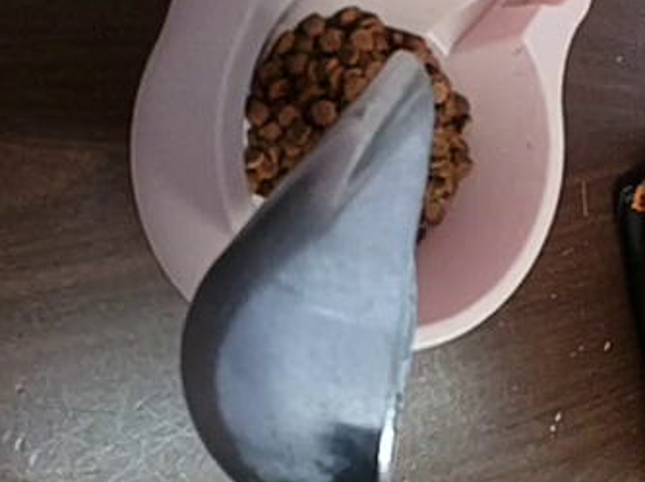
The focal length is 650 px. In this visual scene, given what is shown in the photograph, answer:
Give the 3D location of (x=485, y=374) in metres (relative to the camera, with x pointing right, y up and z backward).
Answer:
(0.076, -0.063, -0.297)

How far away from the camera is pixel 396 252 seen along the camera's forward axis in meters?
0.092

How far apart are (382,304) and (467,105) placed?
180 mm

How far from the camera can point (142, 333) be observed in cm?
21.9

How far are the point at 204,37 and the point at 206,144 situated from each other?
0.035 m

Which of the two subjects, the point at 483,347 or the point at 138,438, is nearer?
the point at 138,438

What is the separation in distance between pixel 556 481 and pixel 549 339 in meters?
0.088

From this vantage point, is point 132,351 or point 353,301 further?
point 132,351

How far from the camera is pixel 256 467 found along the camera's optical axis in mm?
83

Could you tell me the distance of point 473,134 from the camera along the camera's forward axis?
0.829 feet

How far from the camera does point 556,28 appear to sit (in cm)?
22.9

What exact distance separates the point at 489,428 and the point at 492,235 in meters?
0.114

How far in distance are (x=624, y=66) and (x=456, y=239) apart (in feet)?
0.559

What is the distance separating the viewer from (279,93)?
215mm

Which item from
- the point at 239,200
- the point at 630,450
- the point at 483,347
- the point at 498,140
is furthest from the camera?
the point at 630,450

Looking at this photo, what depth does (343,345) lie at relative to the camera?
85 mm

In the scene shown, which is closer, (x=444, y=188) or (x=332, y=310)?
(x=332, y=310)

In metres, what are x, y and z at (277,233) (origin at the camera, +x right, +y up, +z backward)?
(-0.006, 0.001, -0.091)

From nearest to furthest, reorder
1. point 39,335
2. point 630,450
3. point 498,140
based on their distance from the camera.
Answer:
point 39,335, point 498,140, point 630,450

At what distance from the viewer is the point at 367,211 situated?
94 mm

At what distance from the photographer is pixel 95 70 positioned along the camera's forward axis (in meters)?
0.202

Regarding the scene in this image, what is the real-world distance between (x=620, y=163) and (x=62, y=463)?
0.308m

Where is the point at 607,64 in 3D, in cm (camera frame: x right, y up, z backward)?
(15.3, 9.5, -32.0)
